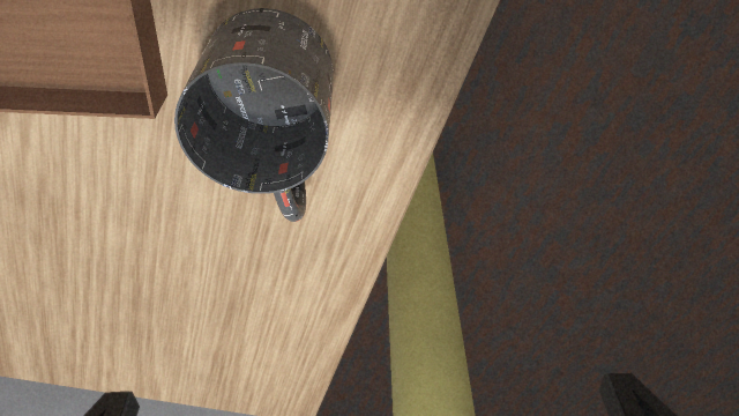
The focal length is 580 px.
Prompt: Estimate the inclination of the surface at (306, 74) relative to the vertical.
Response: 0 degrees.

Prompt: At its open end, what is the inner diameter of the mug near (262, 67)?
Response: 7.1 centimetres.

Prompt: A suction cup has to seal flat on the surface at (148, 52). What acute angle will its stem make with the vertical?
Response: 90 degrees.

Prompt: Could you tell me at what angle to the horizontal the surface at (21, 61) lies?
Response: 0 degrees.

